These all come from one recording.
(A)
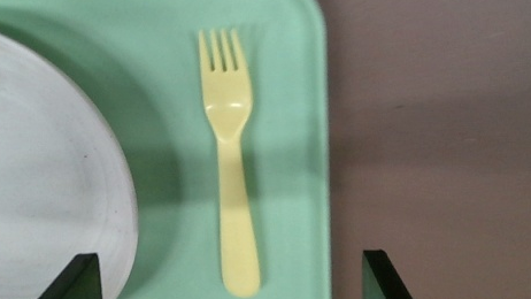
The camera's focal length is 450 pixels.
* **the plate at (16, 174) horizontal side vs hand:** Left.
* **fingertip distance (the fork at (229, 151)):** 0.081 meters.
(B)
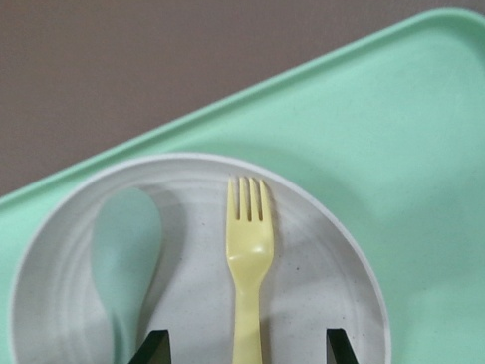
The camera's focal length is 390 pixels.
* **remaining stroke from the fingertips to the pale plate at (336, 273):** 0.040 meters.
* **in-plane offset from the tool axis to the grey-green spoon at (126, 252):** Left: 0.062 meters; up: 0.032 meters.
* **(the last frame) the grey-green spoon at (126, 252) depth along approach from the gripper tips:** 0.032 meters.
